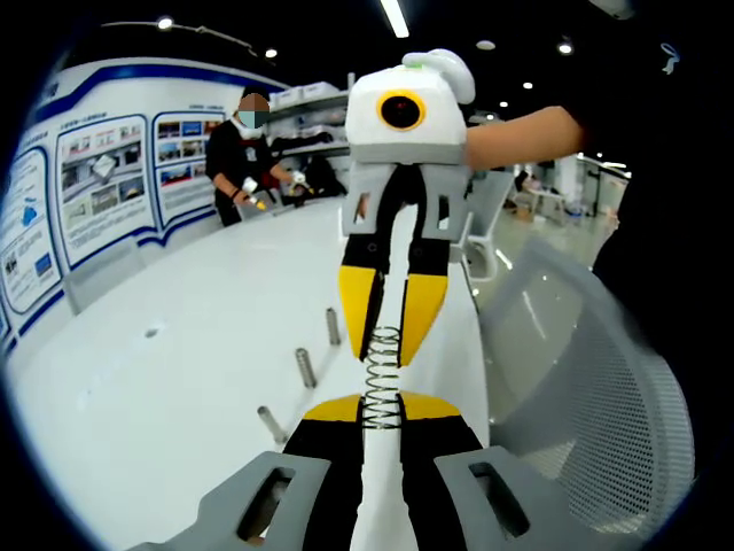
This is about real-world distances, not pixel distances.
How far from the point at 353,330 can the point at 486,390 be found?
0.744ft

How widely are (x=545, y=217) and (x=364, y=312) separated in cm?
573.3

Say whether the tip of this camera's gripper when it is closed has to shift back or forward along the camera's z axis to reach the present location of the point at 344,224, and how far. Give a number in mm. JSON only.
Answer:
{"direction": "forward", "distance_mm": 28}

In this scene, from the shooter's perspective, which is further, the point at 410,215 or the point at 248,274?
the point at 410,215

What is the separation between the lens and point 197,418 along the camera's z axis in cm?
20.5

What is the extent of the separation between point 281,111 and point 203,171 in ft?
3.75

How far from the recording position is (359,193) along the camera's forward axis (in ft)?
0.49

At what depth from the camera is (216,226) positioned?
85.32 inches

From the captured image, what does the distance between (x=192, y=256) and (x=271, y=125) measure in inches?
111.86

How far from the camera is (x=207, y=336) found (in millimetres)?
346

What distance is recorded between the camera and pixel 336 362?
311 mm

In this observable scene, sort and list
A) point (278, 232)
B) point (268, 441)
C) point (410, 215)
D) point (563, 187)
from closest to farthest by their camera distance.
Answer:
point (268, 441)
point (278, 232)
point (410, 215)
point (563, 187)

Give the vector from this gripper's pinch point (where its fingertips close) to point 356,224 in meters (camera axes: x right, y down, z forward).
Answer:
(-0.014, -0.092, 0.026)

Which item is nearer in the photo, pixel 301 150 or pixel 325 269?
pixel 325 269

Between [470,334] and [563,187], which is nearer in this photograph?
[470,334]

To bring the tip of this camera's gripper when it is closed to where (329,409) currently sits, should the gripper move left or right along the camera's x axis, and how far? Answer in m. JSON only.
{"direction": "left", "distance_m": 0.021}

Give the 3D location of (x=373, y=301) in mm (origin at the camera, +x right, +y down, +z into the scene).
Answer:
(0, 10, 126)

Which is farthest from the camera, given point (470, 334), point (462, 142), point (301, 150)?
point (301, 150)

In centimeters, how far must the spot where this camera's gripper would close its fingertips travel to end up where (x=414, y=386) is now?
17.7

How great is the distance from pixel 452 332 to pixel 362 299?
0.28 metres

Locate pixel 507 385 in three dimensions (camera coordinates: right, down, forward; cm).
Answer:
(17.7, 13.7, 26.4)

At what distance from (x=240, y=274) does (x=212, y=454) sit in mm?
486

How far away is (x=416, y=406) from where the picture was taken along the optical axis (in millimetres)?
90

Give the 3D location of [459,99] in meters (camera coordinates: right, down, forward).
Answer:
(0.056, -0.118, 0.118)

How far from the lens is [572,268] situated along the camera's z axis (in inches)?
8.90

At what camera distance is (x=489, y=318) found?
1.205ft

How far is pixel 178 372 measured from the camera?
264 mm
